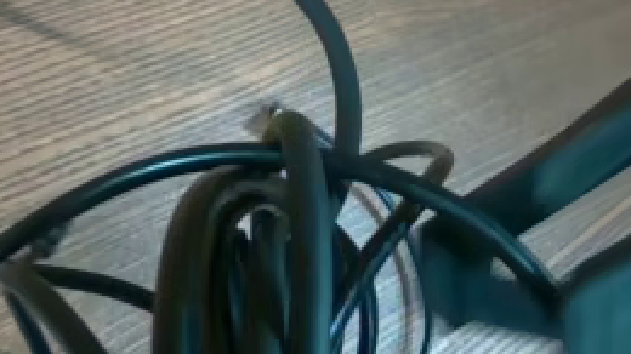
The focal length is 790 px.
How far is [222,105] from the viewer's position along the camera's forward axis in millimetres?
288

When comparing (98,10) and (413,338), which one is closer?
(98,10)

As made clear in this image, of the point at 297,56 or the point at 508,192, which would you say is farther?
the point at 297,56

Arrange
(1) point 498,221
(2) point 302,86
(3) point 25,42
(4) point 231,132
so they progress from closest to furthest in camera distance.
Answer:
(1) point 498,221, (3) point 25,42, (4) point 231,132, (2) point 302,86

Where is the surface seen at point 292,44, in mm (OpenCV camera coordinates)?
(-10, -51, 315)

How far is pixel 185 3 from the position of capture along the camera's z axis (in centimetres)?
29.3

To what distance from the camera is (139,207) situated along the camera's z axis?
0.26m

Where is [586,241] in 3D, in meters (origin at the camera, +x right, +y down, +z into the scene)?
(0.128, 0.031, 0.383)

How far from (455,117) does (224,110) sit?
11.4 centimetres

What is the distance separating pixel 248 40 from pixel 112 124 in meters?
0.07

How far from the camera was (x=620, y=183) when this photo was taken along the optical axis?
0.41 metres

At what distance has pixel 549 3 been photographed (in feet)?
1.37

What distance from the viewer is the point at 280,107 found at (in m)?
0.30

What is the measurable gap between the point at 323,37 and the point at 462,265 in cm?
20.8

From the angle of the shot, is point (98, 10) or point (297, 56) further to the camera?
point (297, 56)

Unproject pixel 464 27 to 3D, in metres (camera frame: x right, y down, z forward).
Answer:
(0.067, -0.067, 0.375)

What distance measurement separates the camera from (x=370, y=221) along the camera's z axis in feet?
1.01

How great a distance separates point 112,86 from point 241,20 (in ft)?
0.20

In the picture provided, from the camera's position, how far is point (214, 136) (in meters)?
0.28

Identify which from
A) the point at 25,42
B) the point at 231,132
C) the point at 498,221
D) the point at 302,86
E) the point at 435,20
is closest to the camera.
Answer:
the point at 498,221

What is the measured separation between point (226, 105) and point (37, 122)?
70mm

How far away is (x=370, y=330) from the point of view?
11.29 inches

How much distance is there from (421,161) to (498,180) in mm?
196
